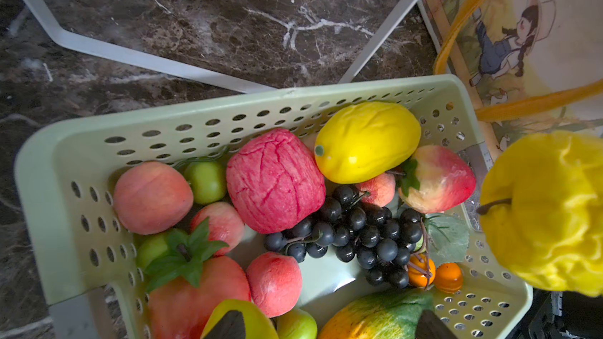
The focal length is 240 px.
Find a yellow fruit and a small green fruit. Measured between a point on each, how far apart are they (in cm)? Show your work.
Yellow fruit: pixel (369, 137), depth ~ 15.2 cm
Small green fruit: pixel (204, 174), depth ~ 16.3 cm
Gap across the image ~ 11.2 cm
Depth gap = 16.3 - 15.2 = 1.1 cm
Straight-line distance = sqrt(gap across the image**2 + depth gap**2) = sqrt(11.2**2 + 1.1**2) = 11.3 cm
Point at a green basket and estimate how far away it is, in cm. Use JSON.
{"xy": [68, 159], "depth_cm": 10.3}
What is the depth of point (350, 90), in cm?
16.6
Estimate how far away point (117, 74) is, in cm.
17.9
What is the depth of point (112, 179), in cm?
13.8
